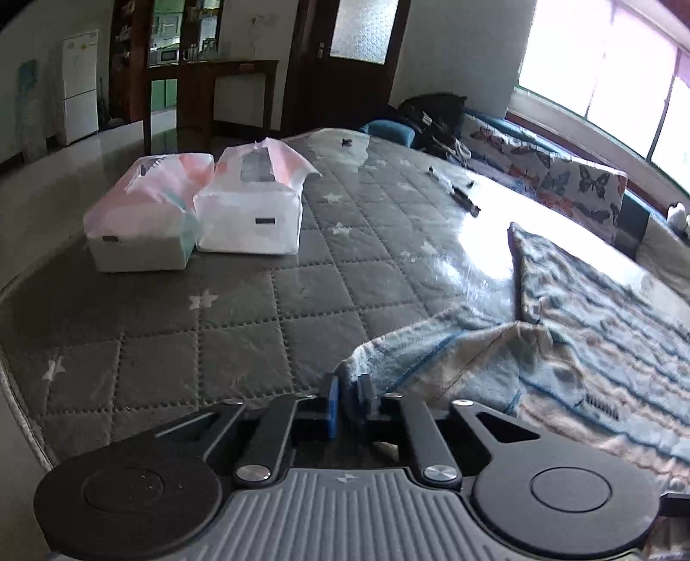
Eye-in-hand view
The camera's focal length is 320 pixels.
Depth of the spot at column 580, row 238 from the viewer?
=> 45.1 centimetres, roughly.
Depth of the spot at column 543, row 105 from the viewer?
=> 182.4 centimetres, roughly.
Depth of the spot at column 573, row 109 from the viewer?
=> 180.1 centimetres, roughly.
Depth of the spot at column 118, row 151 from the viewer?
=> 222.3 centimetres, roughly.
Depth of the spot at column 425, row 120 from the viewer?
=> 138.7 centimetres, roughly.
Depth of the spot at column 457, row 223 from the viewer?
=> 36.1 centimetres, roughly.
